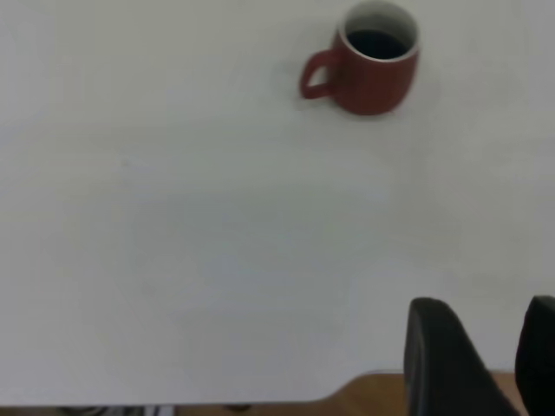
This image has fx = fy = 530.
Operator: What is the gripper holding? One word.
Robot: Nothing
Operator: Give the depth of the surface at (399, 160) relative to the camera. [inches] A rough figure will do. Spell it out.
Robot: Twenty-two inches.
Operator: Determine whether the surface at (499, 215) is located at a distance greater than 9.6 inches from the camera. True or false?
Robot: True.
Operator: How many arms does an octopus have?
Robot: Eight arms
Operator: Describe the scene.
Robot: A dark red mug with a handle sits near the top of a mostly empty white surface. Two black gripper fingers show at the lower right. A strip of brown is visible beyond the surface's bottom edge.
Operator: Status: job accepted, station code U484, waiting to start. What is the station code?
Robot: The station code is U484.
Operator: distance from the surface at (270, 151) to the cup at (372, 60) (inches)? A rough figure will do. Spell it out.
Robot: Five inches.
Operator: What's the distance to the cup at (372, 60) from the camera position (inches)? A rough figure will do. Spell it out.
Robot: Nineteen inches.
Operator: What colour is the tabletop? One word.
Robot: White
